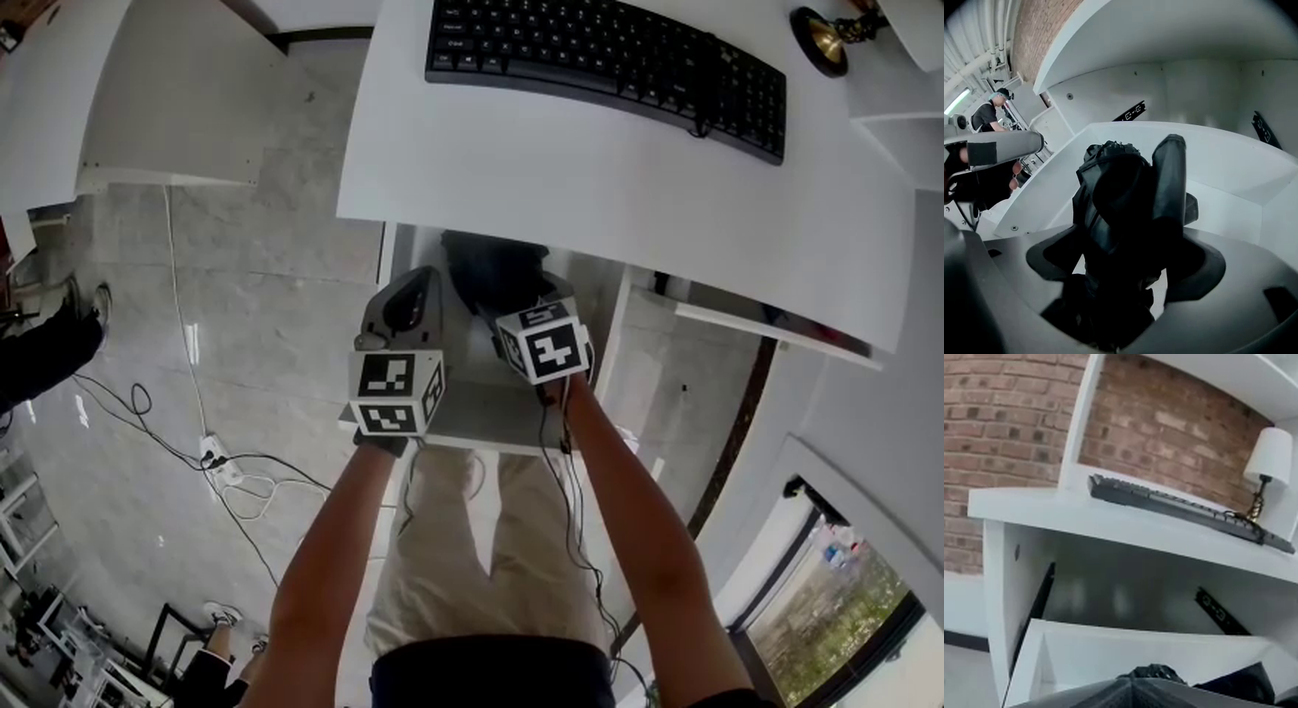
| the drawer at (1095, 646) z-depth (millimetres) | 187 |
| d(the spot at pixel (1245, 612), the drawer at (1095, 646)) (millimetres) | 307 |
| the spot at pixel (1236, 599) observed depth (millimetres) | 372 |
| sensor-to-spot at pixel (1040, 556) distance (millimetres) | 286 |
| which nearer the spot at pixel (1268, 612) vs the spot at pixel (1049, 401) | spot at pixel (1268, 612) |
